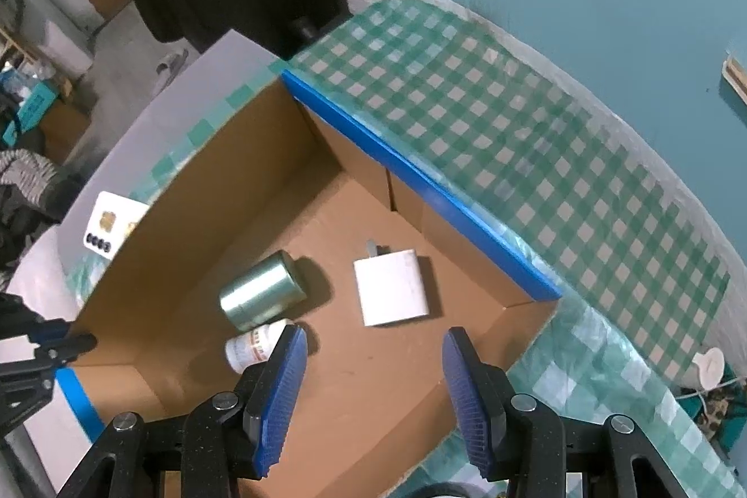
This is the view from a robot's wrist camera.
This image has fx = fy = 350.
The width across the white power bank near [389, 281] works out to 4.7 cm.
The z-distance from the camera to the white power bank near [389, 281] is 25.6 cm.
